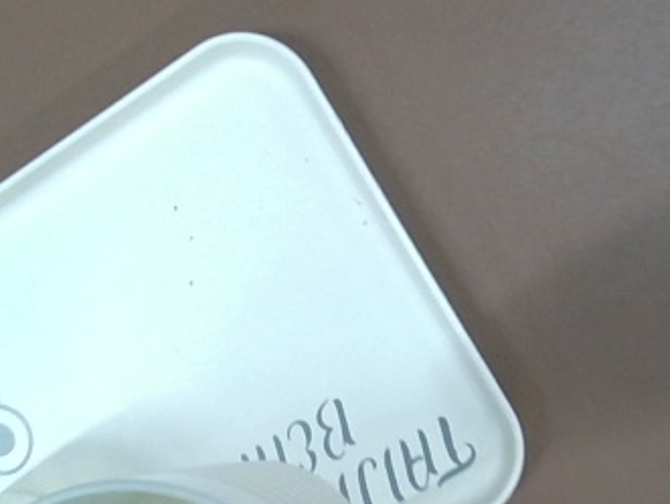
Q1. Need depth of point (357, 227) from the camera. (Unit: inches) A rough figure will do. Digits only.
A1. 13

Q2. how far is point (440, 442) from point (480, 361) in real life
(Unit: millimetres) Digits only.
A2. 40

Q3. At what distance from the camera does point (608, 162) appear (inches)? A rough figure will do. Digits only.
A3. 12

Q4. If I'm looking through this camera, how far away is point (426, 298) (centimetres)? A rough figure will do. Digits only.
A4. 32

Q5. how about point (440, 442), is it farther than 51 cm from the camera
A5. no

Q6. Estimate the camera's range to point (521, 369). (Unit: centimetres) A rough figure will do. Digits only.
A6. 31

